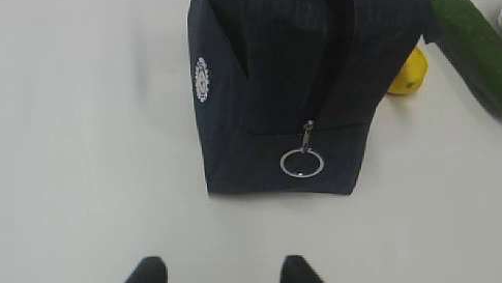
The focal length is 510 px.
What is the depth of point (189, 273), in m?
0.381
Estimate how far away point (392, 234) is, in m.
0.410
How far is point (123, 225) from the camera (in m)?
0.400
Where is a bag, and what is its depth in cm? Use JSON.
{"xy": [308, 17], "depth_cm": 29.7}
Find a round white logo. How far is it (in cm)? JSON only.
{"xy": [203, 82], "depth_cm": 41.0}
